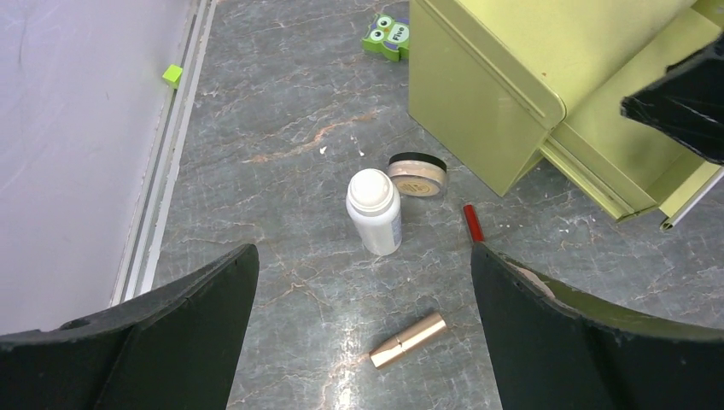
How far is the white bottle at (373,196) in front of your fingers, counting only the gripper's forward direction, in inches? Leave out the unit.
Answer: 3.7
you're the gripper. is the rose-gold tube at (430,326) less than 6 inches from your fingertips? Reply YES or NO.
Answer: NO
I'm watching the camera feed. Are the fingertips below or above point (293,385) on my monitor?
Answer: above
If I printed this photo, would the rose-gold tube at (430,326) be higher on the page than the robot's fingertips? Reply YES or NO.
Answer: NO
